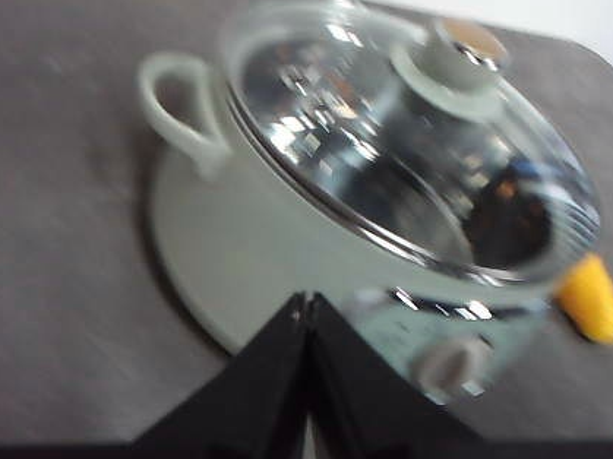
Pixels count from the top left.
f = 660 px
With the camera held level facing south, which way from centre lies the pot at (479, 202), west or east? west
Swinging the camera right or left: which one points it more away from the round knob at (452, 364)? left
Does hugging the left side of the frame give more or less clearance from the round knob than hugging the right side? more
